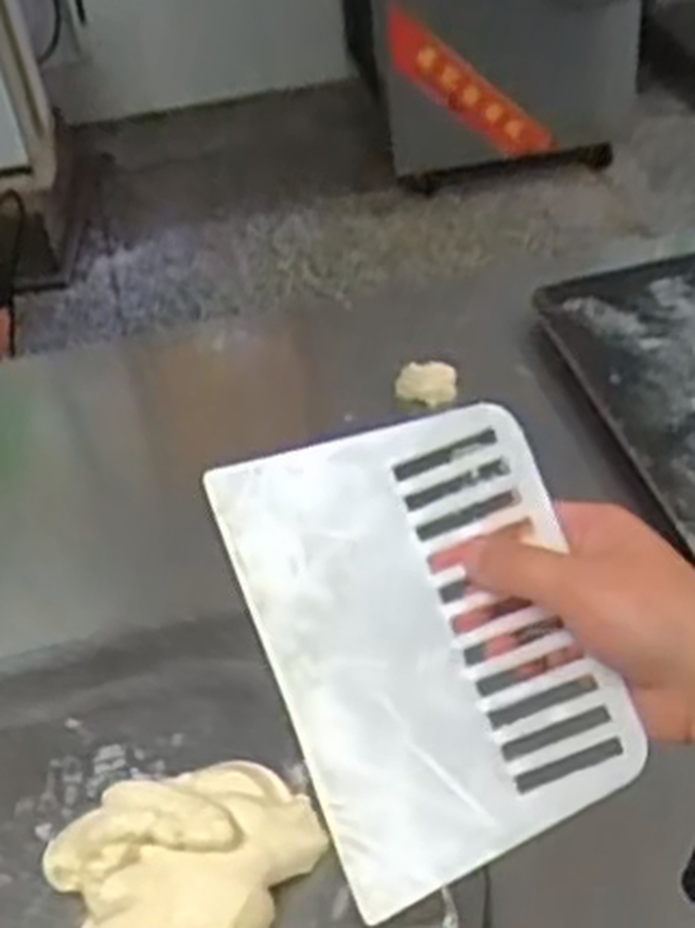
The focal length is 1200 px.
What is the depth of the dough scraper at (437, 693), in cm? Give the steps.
Edge pixels: (350, 435), (505, 855)
Real size: about 16.3 cm
Apparent size = sqrt((505 - 350)^2 + (855 - 435)^2) = 448 px
Distance from the camera = focal length * real size / apparent size = 1200 * 16.3 / 448 = 43.7 cm
